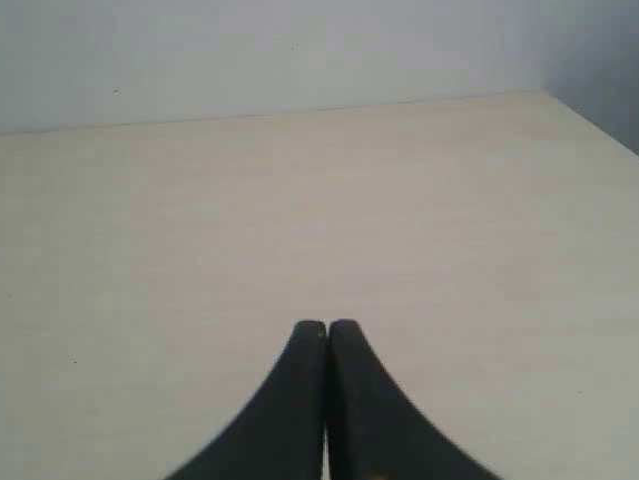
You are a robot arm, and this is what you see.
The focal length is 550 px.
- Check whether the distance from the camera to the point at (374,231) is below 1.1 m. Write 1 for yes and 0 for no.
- 1
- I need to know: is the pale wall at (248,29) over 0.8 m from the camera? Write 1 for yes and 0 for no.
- 0
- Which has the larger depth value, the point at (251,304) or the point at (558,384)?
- The point at (251,304).
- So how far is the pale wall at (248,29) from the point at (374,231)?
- Around 0.284 m.
